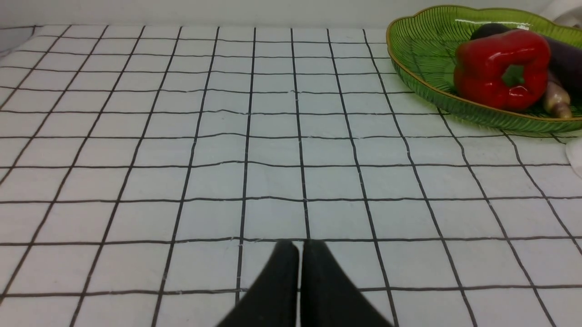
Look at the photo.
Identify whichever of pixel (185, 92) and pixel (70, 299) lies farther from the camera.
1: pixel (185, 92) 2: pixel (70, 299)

1: pixel (185, 92)

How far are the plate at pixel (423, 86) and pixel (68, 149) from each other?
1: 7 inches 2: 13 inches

2: 13 inches

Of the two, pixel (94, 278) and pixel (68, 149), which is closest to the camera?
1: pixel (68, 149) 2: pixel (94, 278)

2: pixel (94, 278)

